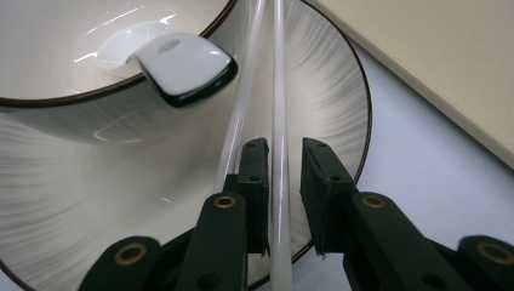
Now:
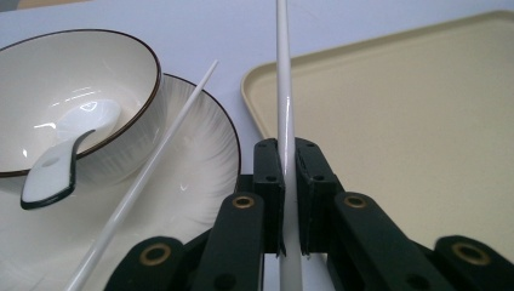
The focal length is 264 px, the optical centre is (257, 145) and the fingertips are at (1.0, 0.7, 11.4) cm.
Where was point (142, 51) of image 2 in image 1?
out of view
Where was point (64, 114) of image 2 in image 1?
[106, 41]
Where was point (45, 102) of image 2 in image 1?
[78, 27]
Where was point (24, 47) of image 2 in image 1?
out of view
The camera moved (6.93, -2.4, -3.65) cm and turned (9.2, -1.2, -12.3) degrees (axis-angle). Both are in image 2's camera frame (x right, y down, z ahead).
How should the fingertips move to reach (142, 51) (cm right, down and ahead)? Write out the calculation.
Same point in image 1: out of view, so can't triangulate
Depth: about 17.3 cm
Right of the camera = (x - centre x) * depth / focal length = (142 - 257) * 17.3 / 264 = -7.5 cm
Down from the camera = (y - centre y) * depth / focal length = (51 - 145) * 17.3 / 264 = -6.2 cm
Offset = (right, down, depth) - fingertips = (-7.5, -6.2, 17.3) - (1.0, 0.7, 11.4) = (-8.5, -6.9, 5.9) cm
Between the fingers? no
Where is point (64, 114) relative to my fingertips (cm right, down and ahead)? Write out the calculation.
Same point in image 1: (106, 41)
Lens distortion: small
With the camera's turn undone = (106, 41) rotated by (-9.2, 1.2, 12.3) degrees = (141, 61)
Disparity in x = 141 - 64 = 77 px
Pixels from centre = 141 - 257 = -116 px
Depth = (focal length * move right - pixels from centre * move ahead) / disparity = (264 * 6.93 - (-116) * (-3.65)) / 77 = (1829.52 - 423.4) / 77 = 1406.12 / 77 = 18.3 cm
Right of the camera = (x - centre x) * depth / focal length = (64 - 257) * 18.3 / 264 = -13.4 cm
Down from the camera = (y - centre y) * depth / focal length = (114 - 145) * 18.3 / 264 = -2.1 cm
Offset = (right, down, depth) - fingertips = (-13.4, -2.1, 18.3) - (1.0, 0.7, 11.4) = (-14.4, -2.8, 6.9) cm
Between the fingers? no
